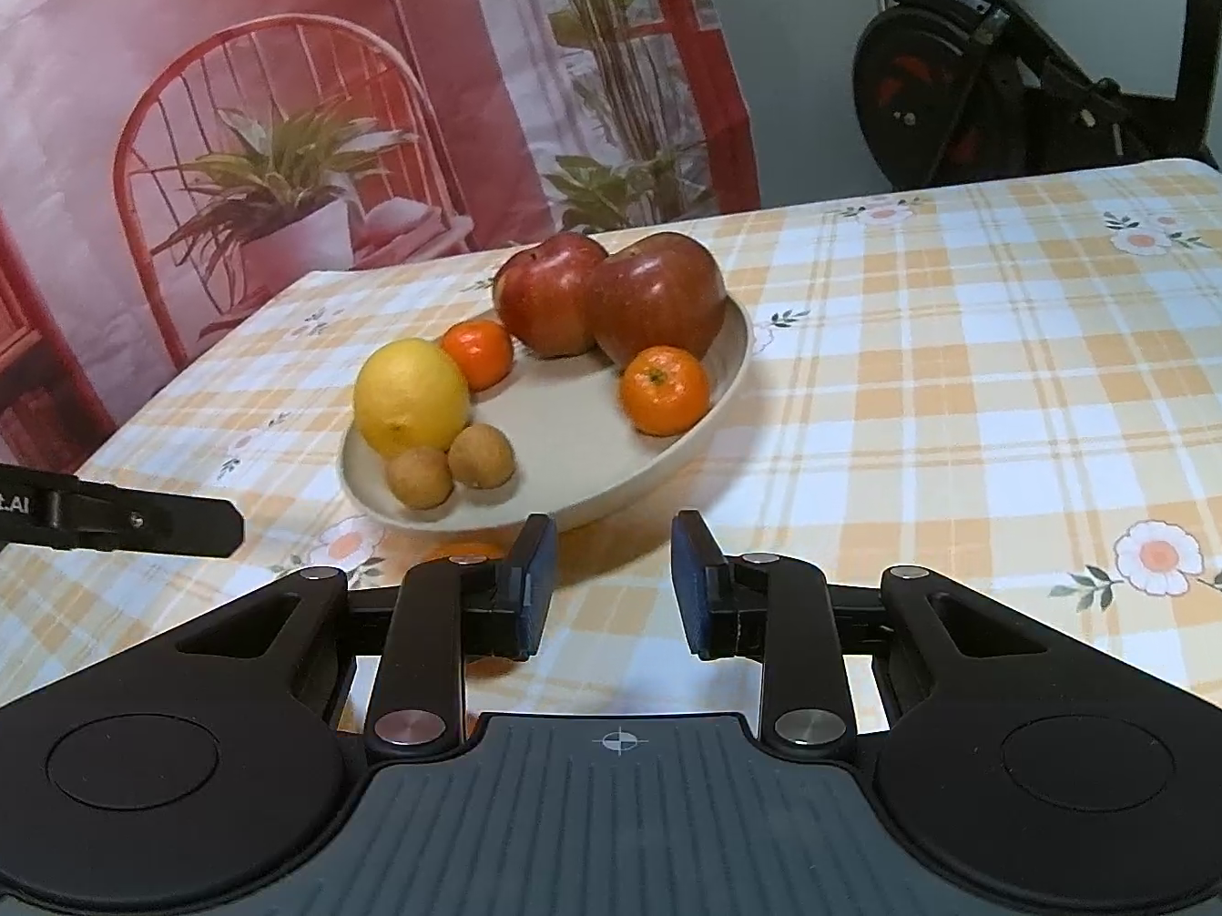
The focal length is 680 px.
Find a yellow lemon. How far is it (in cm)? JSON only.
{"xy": [412, 400], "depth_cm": 28.3}
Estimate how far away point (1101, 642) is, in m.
0.14
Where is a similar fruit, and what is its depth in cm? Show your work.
Pixel: (666, 383)
Endpoints: (619, 391), (709, 391)
Size in the image = 709 - 619 = 90 px
True size ~ 3.5 cm
Distance = focal length * true size / size in the image = 680 * 3.5 / 90 = 26.4 cm
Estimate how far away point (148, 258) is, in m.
0.64
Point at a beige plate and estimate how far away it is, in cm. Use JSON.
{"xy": [585, 462], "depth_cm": 27.7}
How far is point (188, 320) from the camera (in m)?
0.69
